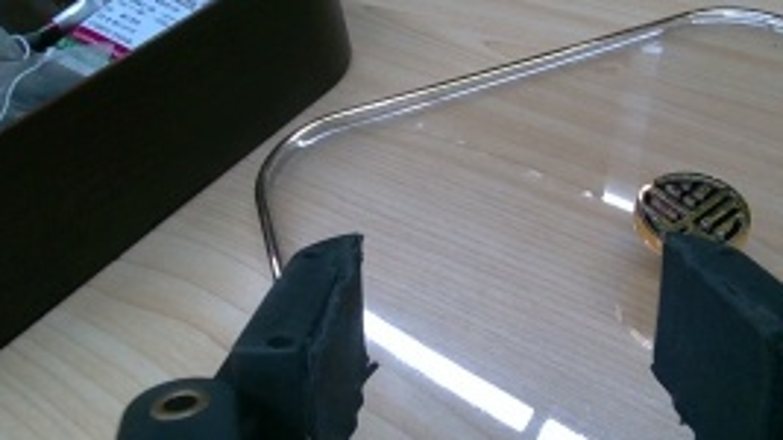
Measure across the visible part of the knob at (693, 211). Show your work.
Actual size ≈ 3.3 cm
Edges: (634, 211), (749, 211)
Size in the image = 749 - 634 = 115 px
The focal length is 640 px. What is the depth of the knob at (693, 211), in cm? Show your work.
Distance from the camera = focal length * actual size / size in the image = 640 * 3.3 / 115 = 18.4 cm
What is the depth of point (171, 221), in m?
0.246
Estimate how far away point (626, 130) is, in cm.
25.9
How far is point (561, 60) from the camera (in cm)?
29.5
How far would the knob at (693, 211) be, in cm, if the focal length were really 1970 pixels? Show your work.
Distance from the camera = focal length * actual size / size in the image = 1970 * 3.3 / 115 = 56.5 cm
